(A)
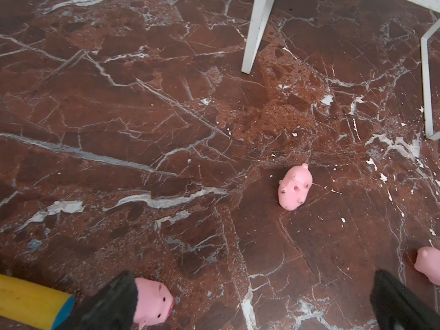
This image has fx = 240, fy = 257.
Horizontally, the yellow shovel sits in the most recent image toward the left.
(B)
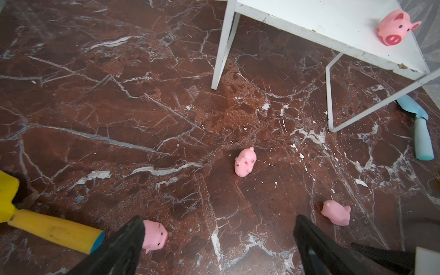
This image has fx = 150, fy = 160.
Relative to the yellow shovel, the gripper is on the right.
